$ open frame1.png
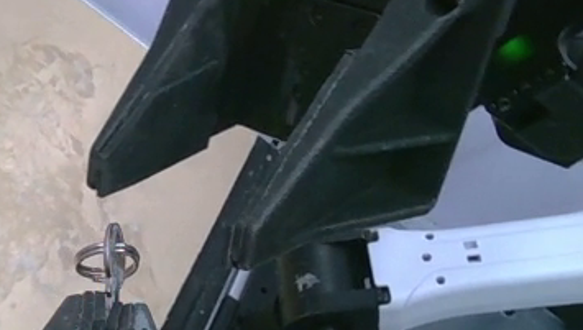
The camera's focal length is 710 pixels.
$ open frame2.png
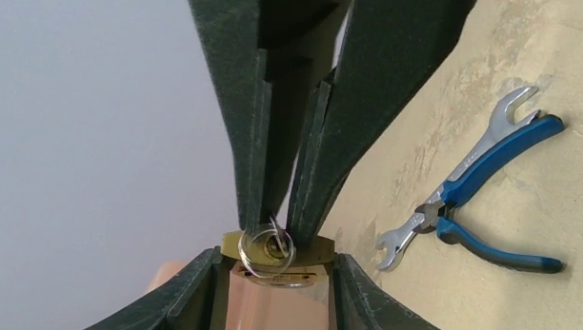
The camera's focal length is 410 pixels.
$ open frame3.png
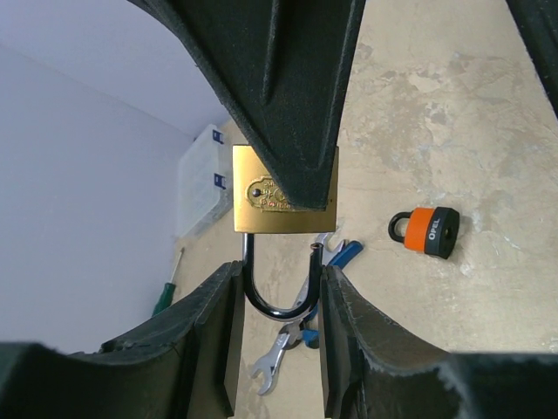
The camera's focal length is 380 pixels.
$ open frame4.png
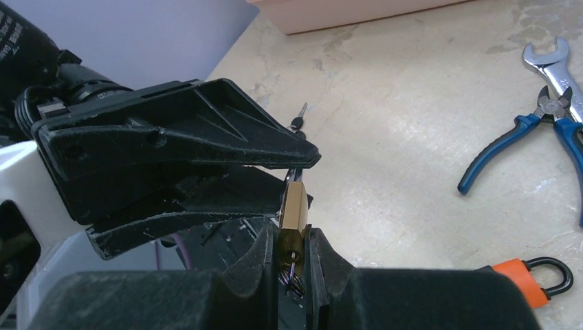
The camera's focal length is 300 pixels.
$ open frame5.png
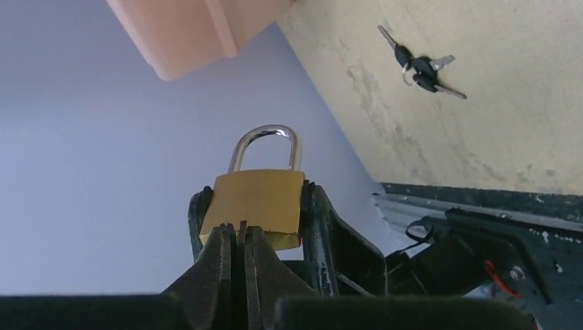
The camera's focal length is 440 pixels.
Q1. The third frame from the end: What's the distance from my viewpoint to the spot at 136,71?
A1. From where the picture was taken, the spot at 136,71 is about 77 cm away.

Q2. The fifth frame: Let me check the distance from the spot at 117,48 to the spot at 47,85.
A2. Measured in 3D, the distance from the spot at 117,48 to the spot at 47,85 is 14 cm.

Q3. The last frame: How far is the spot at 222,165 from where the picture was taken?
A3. Seen from the camera, the spot at 222,165 lies at a depth of 77 cm.

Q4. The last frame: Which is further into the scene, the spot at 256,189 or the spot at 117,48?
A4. Measured from the camera, the farther of the spot at 256,189 and the spot at 117,48 is the spot at 117,48.

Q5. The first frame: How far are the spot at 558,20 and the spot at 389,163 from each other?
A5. Going straight from the spot at 558,20 to the spot at 389,163 covers 13 cm.

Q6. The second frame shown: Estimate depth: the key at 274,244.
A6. Relative to the camera, the key at 274,244 sits at a depth of 13 cm.

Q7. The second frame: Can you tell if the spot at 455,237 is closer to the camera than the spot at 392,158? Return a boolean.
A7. True

